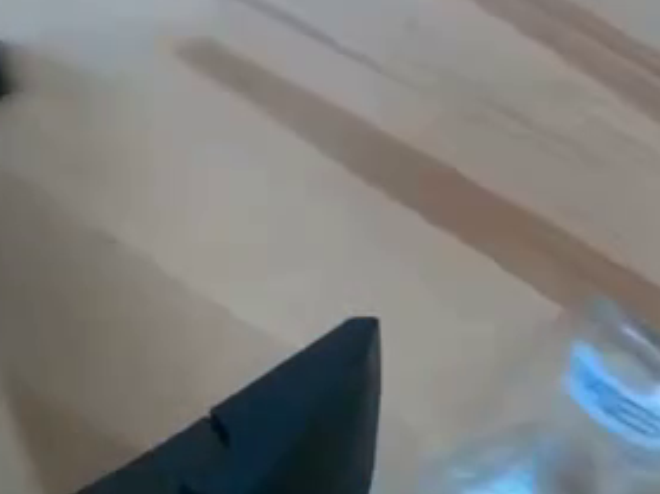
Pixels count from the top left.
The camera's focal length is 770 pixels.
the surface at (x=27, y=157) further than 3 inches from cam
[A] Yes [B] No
A
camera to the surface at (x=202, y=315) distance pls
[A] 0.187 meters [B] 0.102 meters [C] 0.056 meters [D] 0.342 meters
A
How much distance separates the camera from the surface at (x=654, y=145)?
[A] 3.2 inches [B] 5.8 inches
B
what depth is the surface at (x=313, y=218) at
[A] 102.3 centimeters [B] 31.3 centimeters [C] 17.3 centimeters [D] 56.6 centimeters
C
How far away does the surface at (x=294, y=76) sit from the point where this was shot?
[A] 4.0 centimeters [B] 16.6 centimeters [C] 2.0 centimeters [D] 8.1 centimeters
B
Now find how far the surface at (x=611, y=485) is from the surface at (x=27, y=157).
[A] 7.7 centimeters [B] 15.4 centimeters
B
